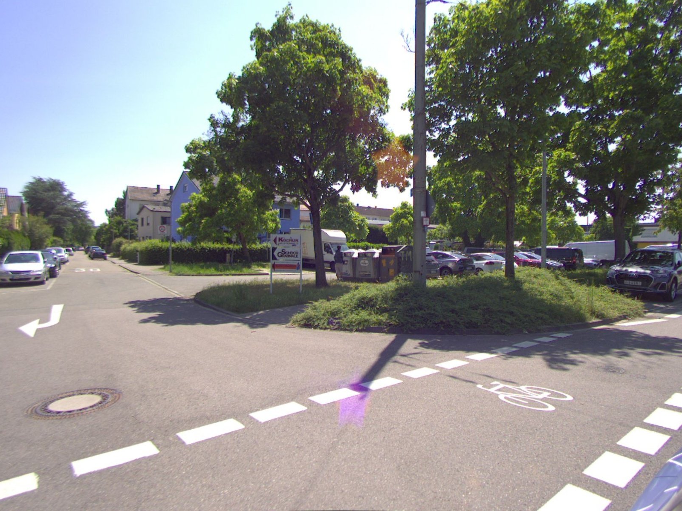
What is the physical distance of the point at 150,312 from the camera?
1055 centimetres

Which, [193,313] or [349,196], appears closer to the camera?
[193,313]

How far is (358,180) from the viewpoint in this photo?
1875 cm

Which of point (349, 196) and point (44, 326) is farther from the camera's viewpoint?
point (349, 196)

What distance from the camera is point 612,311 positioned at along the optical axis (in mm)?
9966

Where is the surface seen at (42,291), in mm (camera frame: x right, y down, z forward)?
(-10825, 1245, 15374)

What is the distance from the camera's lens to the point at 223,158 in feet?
47.5

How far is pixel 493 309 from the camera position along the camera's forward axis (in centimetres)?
876

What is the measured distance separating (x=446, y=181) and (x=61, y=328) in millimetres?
46698

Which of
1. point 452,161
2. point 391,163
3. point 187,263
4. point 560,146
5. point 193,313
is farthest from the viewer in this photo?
point 187,263

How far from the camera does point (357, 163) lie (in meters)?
17.4

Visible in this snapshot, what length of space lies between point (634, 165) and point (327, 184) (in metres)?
13.6

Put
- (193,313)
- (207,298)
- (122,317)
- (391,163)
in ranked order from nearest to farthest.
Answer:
(122,317) → (193,313) → (207,298) → (391,163)

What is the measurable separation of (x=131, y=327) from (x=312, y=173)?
41.1 feet

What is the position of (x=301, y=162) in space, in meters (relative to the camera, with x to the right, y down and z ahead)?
(-1.58, -3.55, 16.74)

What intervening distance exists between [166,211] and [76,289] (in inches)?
2172

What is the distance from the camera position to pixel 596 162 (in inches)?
741

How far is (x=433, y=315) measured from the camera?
8.37 meters

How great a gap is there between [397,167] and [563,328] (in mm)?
9239

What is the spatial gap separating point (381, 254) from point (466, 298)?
1066cm

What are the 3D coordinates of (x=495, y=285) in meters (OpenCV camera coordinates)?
(3.94, 0.73, 10.78)

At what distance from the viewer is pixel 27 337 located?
758 centimetres
